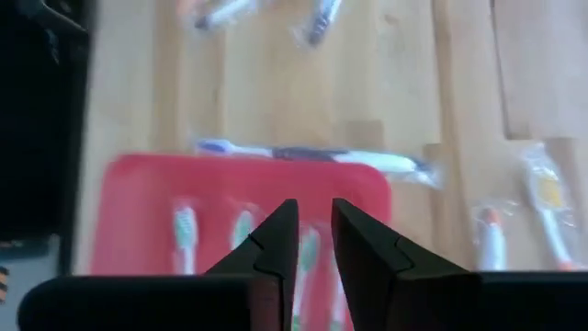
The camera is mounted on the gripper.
Input: Give the depth of the tray at (213, 228) relative to the camera. A rough figure will do. Spell it out.
Output: Two hundred forty-five millimetres
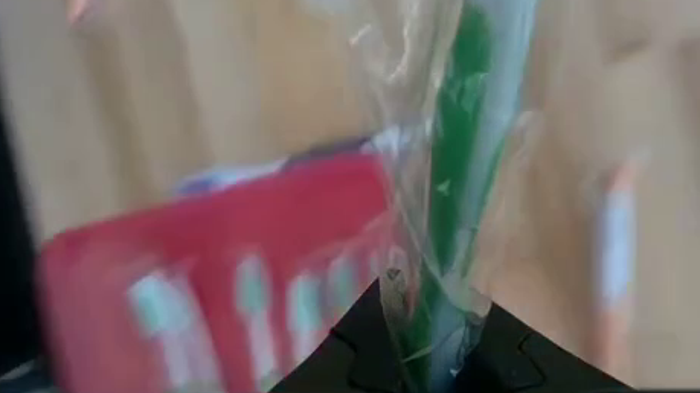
Input: Give the depth of the spot at (147, 35) relative to the camera. A rough figure will do. Spell it out.
Output: Three hundred eleven millimetres
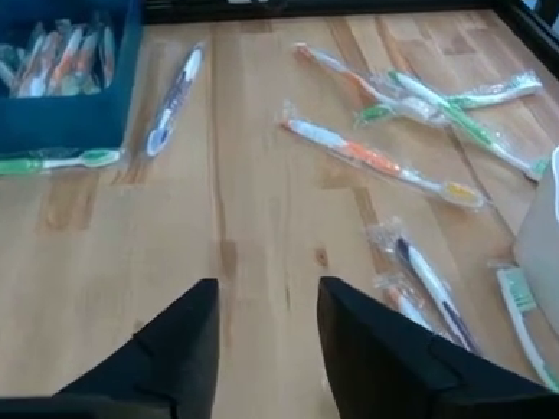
Input: Give the depth of the teal tray at (22, 59) relative to the camera. A rough figure will do. Spell it out.
Output: Four hundred seventy-two millimetres
